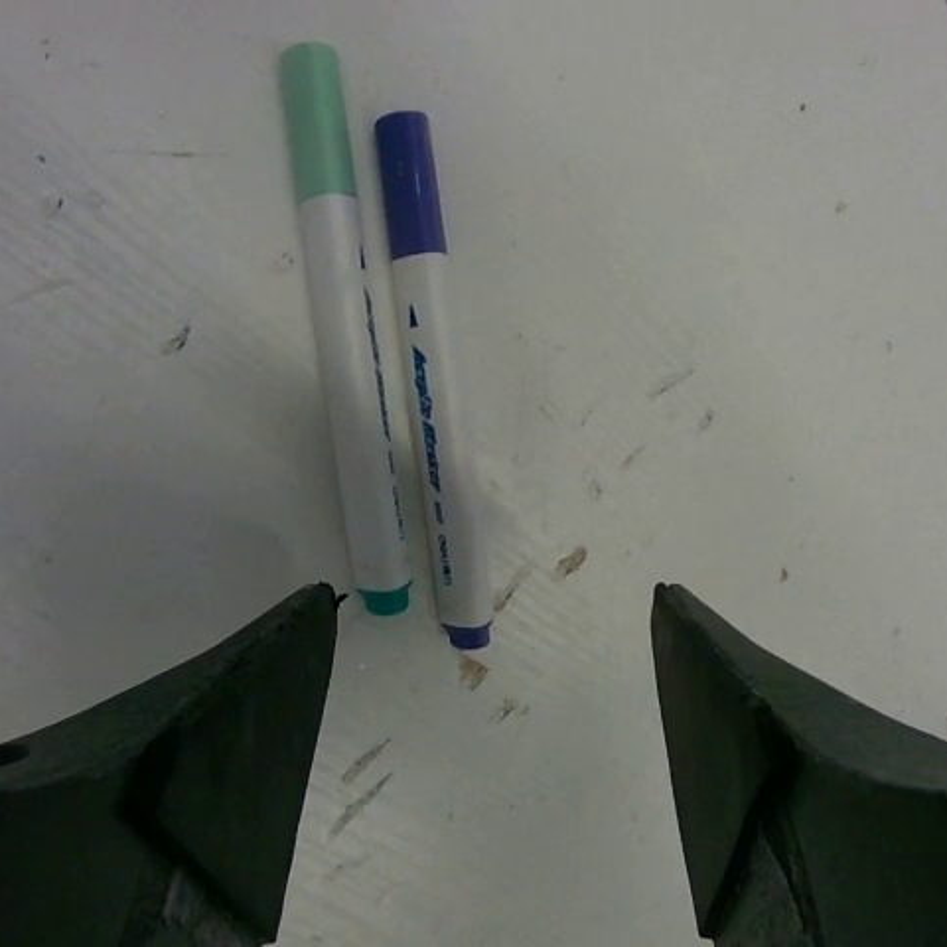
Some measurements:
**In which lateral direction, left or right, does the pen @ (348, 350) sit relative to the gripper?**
left

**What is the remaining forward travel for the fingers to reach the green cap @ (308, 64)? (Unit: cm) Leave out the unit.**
9.0

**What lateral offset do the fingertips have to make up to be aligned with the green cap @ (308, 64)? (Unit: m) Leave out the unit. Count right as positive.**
-0.041

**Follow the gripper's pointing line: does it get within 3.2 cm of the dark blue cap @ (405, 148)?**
no

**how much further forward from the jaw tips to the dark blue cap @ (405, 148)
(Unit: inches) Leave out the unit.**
3.3

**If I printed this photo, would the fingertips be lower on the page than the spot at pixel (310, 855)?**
no

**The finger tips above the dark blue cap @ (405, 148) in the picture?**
no

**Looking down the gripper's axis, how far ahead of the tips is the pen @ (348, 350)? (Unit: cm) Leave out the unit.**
5.1

